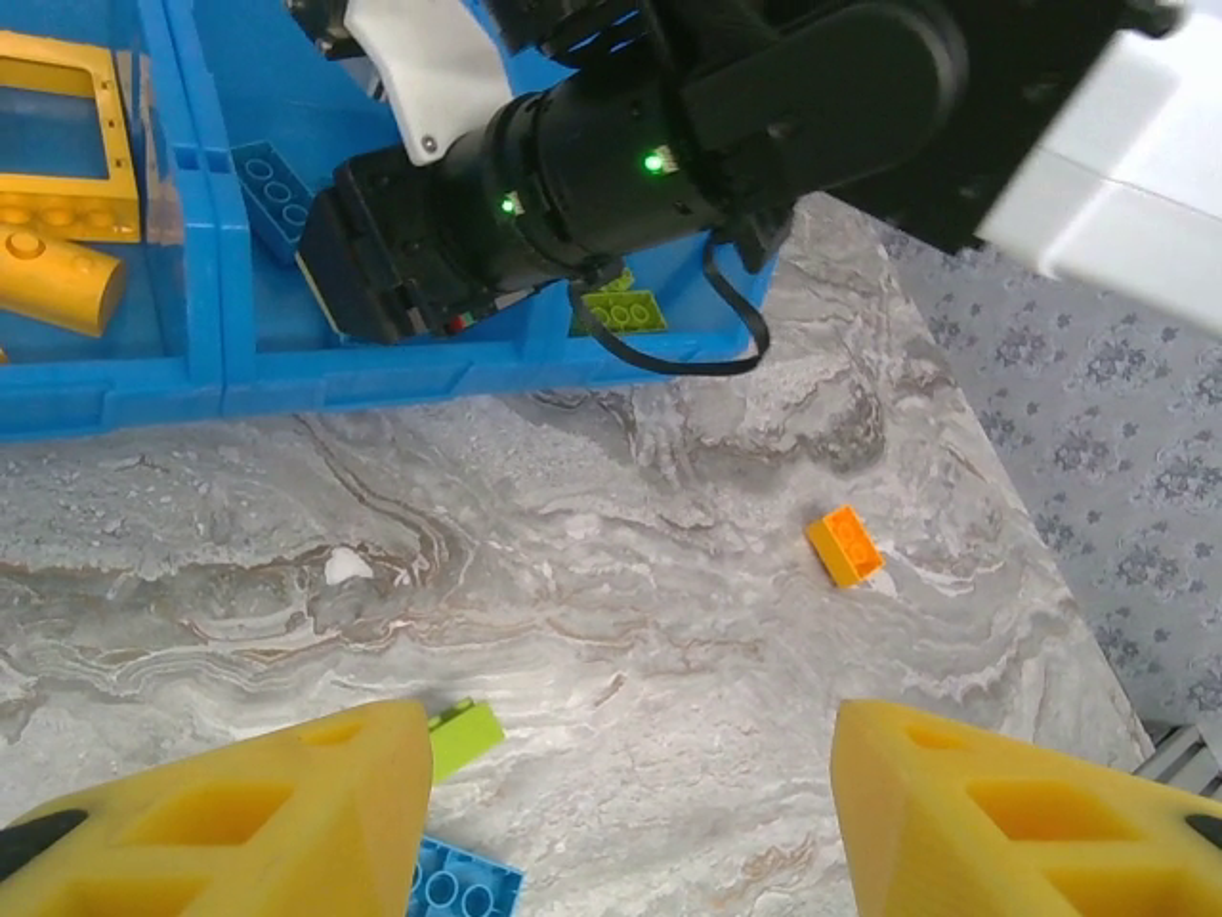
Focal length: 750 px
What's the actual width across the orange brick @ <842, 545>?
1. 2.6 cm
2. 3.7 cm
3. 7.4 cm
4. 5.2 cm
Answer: 2. 3.7 cm
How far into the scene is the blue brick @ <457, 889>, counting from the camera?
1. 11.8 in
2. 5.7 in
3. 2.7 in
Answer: 1. 11.8 in
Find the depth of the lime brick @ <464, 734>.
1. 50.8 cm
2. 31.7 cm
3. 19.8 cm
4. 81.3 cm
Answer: 2. 31.7 cm
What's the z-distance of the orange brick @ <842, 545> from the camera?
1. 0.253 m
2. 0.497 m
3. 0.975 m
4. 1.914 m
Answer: 2. 0.497 m
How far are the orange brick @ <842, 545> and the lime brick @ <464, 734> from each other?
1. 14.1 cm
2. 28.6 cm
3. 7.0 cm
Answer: 2. 28.6 cm
